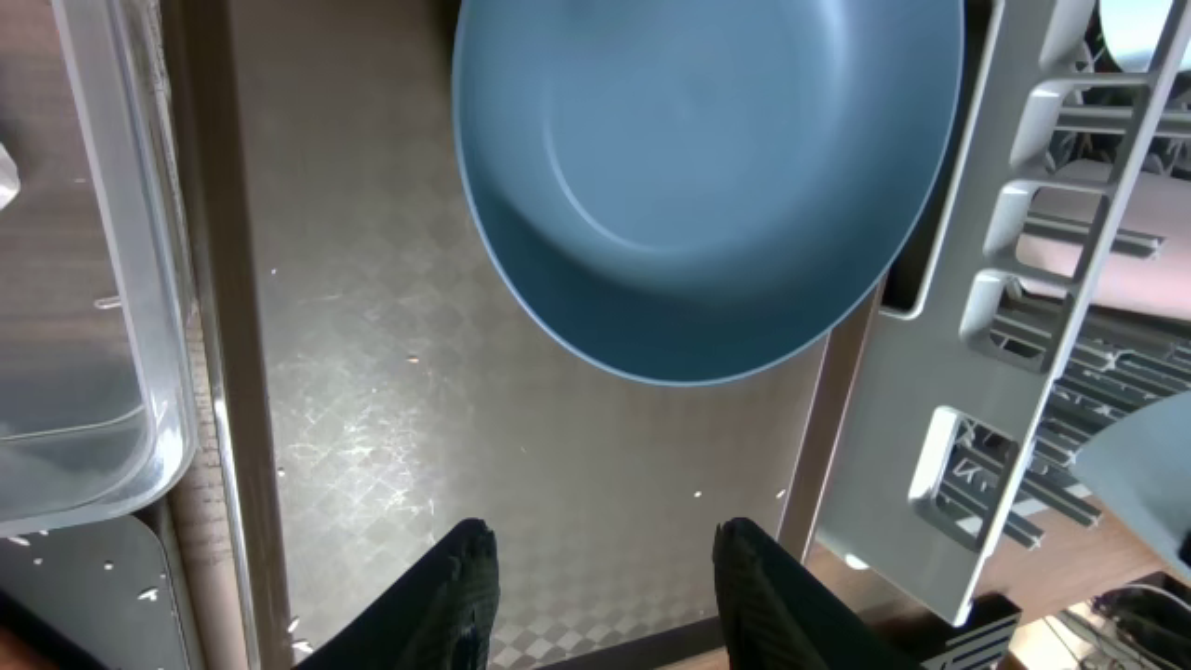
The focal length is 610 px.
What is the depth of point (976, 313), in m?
0.284
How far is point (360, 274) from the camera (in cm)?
22.1
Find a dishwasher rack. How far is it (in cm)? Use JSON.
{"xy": [944, 382], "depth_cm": 29.7}
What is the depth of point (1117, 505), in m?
0.308
